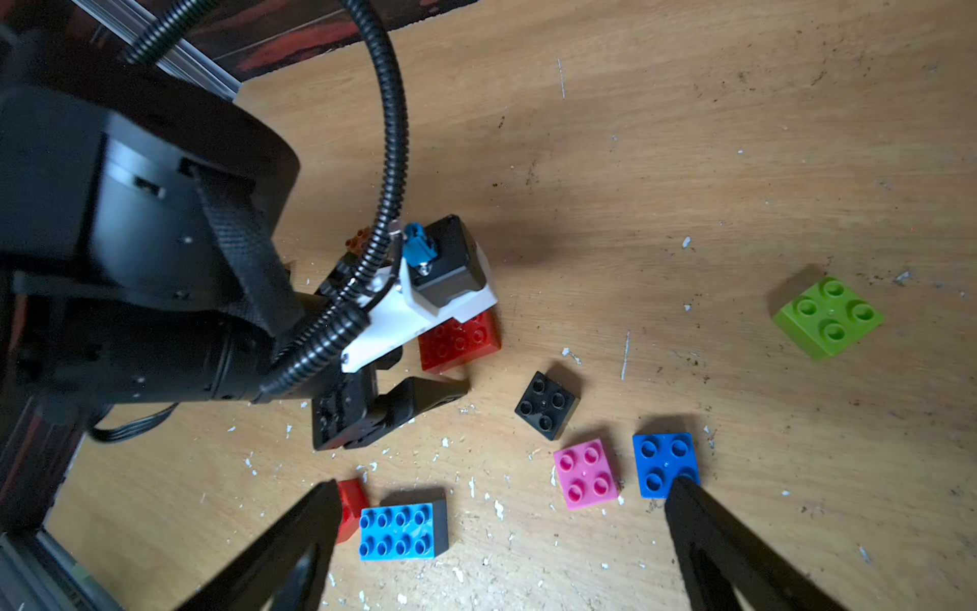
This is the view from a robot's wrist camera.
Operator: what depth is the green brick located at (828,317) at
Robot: 184 mm
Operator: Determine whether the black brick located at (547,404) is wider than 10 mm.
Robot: Yes
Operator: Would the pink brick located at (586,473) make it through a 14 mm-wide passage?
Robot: No
